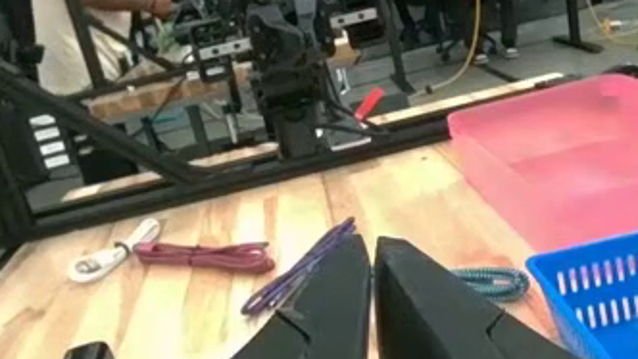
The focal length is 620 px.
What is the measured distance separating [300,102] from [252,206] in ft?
0.46

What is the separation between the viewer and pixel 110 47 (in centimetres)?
196.6

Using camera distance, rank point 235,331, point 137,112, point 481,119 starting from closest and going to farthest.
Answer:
point 235,331 → point 481,119 → point 137,112

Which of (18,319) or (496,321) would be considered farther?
(18,319)

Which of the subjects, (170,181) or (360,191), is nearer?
(360,191)

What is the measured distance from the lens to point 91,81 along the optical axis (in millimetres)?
1952

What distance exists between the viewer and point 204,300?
52.9cm

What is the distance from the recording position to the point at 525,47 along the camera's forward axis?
4.68 m

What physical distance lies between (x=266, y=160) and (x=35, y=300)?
1.042ft

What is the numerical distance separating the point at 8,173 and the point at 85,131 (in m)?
0.11

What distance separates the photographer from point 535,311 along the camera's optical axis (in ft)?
1.34

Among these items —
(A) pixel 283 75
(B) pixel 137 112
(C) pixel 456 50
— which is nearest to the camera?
(A) pixel 283 75

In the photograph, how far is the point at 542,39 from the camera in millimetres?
4778

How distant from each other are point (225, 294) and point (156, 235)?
0.19 m

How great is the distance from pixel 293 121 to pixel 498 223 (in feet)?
1.01

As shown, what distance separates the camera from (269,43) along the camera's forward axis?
57.7 centimetres

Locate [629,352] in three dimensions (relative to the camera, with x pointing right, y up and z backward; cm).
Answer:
(17.6, -9.8, -35.6)

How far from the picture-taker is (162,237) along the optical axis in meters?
0.68

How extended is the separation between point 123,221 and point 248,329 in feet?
1.12

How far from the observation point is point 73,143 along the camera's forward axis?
179.0cm

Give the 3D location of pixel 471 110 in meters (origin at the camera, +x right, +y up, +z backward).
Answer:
(0.156, 0.071, -0.640)

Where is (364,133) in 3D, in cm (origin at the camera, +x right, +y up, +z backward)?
(5.6, 5.8, -78.6)
